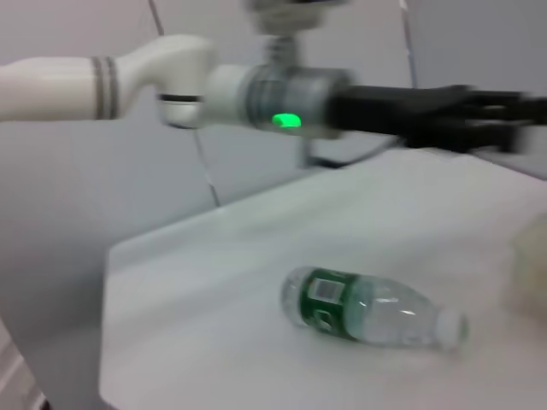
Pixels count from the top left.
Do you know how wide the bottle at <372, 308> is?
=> Looks like 6.2 centimeters.
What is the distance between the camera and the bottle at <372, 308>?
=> 46.7 centimeters.
